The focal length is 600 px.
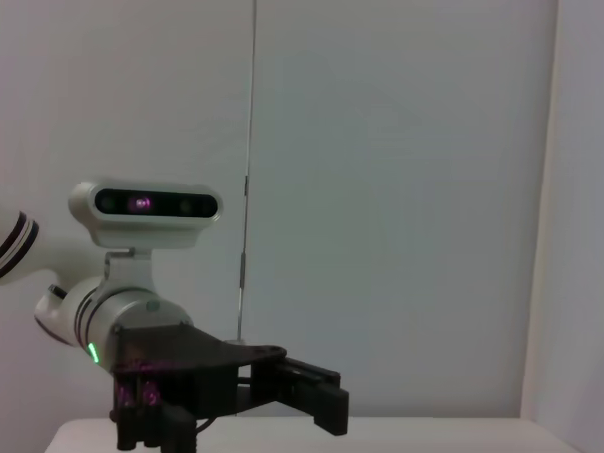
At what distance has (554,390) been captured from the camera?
0.737m

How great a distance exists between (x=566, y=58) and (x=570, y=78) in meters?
0.027

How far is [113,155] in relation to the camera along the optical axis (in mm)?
704

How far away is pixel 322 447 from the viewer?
677 millimetres

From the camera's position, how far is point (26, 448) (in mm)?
713

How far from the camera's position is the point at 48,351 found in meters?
0.709

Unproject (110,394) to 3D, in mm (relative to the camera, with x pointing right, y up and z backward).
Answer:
(-226, -198, -721)

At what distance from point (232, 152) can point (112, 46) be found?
0.175m

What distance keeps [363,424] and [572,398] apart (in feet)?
0.808

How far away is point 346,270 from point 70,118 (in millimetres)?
367

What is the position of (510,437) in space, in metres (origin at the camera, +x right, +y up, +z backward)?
(0.250, -0.253, -0.725)

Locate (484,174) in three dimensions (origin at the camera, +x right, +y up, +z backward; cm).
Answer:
(23.1, 6.6, -76.6)

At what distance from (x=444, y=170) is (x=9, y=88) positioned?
513 millimetres

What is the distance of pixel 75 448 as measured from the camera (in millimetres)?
641

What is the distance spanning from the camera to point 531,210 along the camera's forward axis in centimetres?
77.7

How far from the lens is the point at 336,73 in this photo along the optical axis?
2.397 feet

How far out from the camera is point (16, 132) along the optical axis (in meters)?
0.687

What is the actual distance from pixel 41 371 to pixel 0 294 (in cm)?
10.0
